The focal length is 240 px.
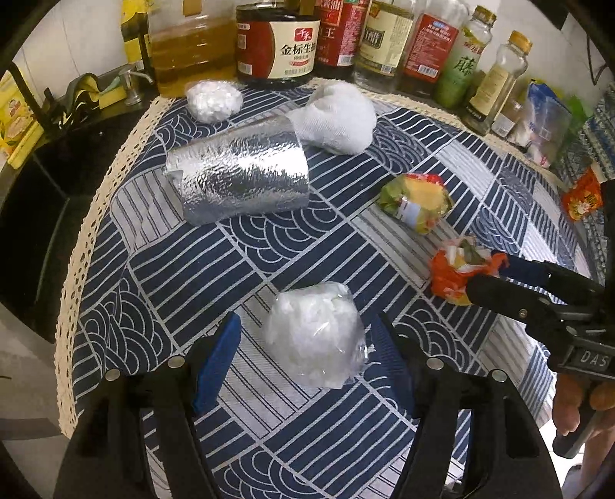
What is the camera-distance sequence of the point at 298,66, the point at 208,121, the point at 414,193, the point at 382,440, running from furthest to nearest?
the point at 298,66 > the point at 208,121 > the point at 414,193 > the point at 382,440

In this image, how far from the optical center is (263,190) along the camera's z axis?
134mm

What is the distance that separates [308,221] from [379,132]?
143 mm

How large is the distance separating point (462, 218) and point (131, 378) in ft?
0.856

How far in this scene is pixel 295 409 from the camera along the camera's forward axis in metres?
0.120

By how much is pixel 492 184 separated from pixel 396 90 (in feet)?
0.637

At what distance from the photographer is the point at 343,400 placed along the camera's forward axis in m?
0.124

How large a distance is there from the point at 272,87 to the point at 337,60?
9.8 centimetres

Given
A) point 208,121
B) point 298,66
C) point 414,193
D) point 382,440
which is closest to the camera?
point 382,440

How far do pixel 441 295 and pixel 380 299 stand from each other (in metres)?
0.046

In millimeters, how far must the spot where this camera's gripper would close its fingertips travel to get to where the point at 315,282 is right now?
29

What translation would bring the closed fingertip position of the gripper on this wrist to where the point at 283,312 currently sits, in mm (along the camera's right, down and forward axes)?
(-11, -9, -25)

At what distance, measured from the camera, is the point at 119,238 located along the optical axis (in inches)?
5.67

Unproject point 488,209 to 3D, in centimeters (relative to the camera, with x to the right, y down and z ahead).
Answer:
(19.7, -5.2, 20.2)

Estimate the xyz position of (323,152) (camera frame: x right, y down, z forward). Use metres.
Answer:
(0.013, -0.093, 0.199)

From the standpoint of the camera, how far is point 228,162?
12.2 centimetres

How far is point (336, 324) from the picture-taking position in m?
0.106

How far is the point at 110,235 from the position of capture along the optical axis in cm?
14.3

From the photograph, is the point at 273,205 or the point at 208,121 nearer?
the point at 273,205

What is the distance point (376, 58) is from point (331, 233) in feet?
0.803

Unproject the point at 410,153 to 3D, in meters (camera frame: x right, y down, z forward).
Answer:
(0.106, -0.107, 0.215)

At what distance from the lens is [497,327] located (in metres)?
0.151

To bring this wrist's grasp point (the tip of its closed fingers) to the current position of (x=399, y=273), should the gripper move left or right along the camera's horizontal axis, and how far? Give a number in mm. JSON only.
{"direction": "right", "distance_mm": 65}

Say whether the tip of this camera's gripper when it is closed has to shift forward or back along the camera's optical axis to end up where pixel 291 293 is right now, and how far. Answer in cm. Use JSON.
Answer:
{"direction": "back", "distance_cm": 2.1}

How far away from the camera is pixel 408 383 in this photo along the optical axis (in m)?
0.067

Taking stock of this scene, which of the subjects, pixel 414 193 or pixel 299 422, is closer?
pixel 299 422

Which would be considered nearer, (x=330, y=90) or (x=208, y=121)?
(x=330, y=90)
